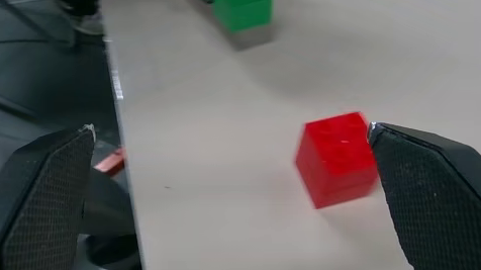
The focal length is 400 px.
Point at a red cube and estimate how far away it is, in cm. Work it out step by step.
Location: (334, 159)
Edge pixels: (326, 120), (345, 200)
Size in the image = √((345 - 326)² + (200 - 120)²) = 82 px
Physical size ≈ 4.1 cm
Distance = focal length × physical size / size in the image = 400 × 4.1 / 82 = 20.0 cm
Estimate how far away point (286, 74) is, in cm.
26.1
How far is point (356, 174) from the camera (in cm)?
18.4
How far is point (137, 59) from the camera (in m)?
0.278
